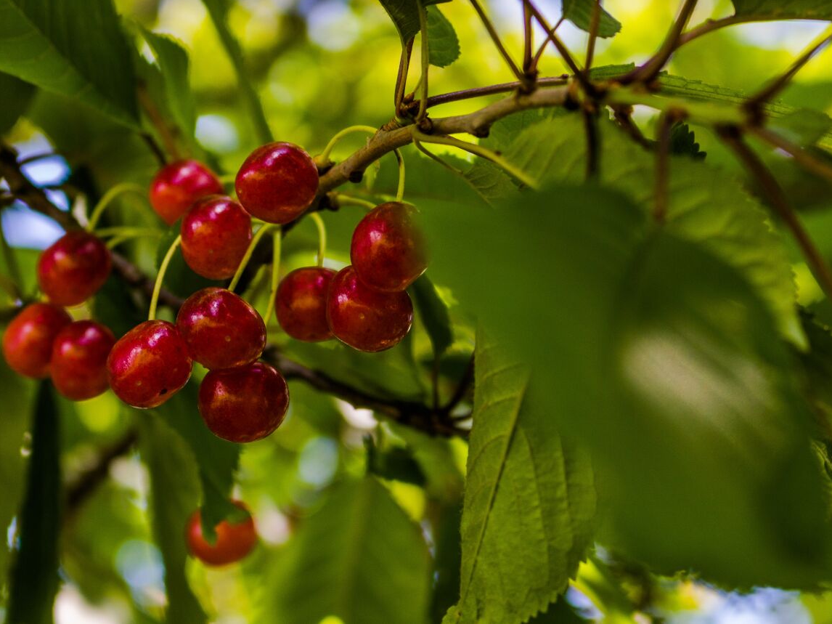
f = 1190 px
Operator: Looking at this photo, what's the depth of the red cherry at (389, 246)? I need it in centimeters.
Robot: 23.2
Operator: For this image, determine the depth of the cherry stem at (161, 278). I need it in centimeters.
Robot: 26.7
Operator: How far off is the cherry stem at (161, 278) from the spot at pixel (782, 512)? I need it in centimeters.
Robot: 14.7
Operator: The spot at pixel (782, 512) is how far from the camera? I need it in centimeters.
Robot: 16.1
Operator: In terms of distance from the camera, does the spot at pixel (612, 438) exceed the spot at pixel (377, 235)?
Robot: no
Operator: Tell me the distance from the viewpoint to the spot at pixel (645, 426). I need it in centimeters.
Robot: 16.0
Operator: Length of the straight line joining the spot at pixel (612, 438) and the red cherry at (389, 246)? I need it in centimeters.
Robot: 8.3
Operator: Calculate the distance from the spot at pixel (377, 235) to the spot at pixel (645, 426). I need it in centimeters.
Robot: 8.5
